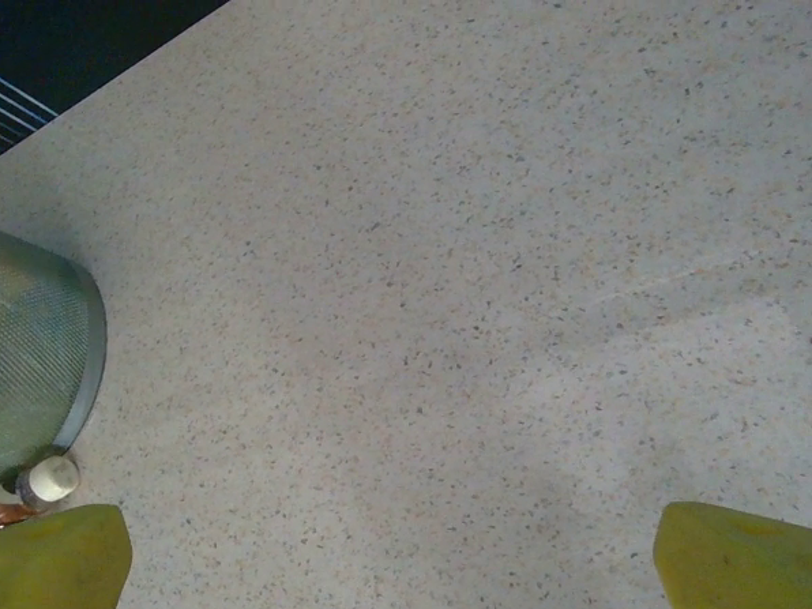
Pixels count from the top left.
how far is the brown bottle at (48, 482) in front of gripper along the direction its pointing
24.3 centimeters more.
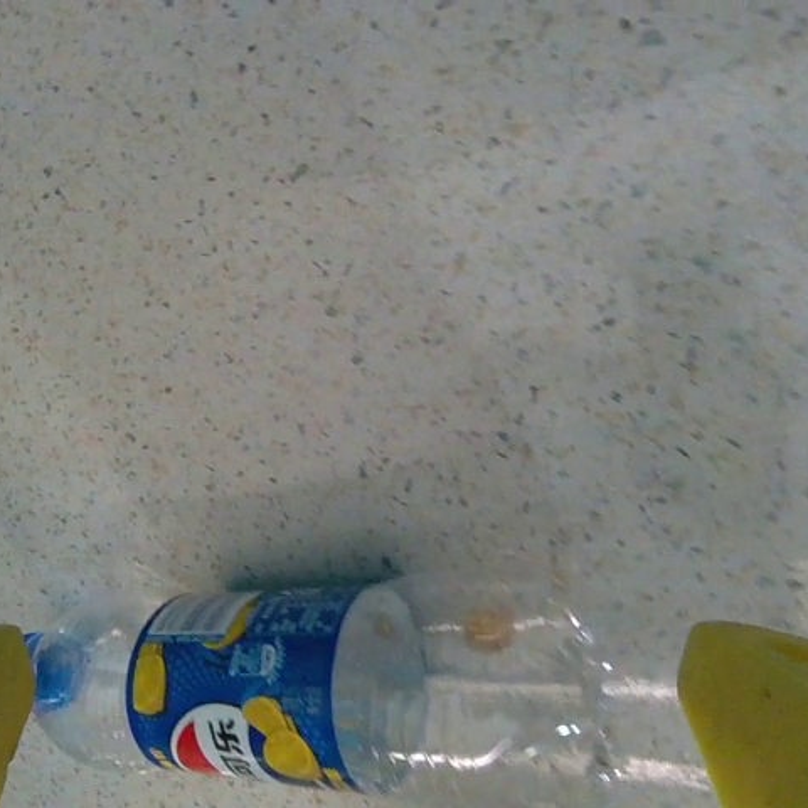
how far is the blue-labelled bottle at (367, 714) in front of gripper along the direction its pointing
5.2 centimeters more.
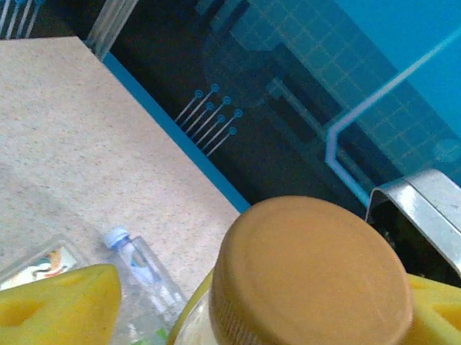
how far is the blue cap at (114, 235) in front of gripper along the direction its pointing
28.0 centimeters more.
